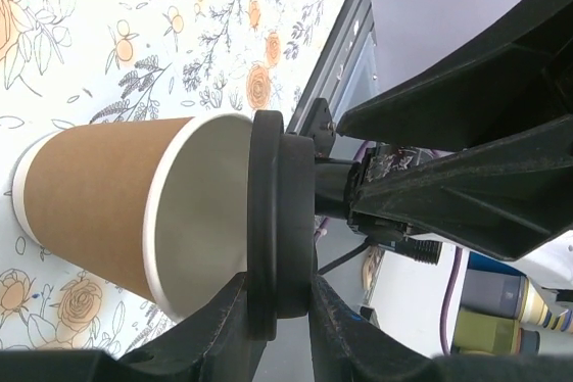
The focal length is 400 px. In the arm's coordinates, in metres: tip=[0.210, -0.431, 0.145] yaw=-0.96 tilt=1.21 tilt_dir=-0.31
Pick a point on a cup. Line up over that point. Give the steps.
Cup: at (140, 202)
Spot straight below the gripper: (61, 241)
Error right in the picture ≈ -0.035 m (measured in the arm's xy plane; from this camera angle, the point appears right of the landing spot)
Error up in the picture ≈ 0.034 m
Picture right, in the arm's axes = (cos(yaw), sin(yaw)) = (cos(-0.96), sin(-0.96)) = (0.574, -0.819)
Picture up, in the arm's axes = (-sin(yaw), cos(yaw)) = (0.819, 0.574)
Move = error right * picture right + error up * picture up = -0.035 * (0.574, -0.819) + 0.034 * (0.819, 0.574) = (0.008, 0.048) m
New position = tip + move = (0.210, -0.431) + (0.008, 0.048) = (0.218, -0.383) m
Distance to move = sqrt(0.008^2 + 0.048^2) = 0.049 m
Already lined up (within 0.02 m)? 0.049 >= 0.02, so no
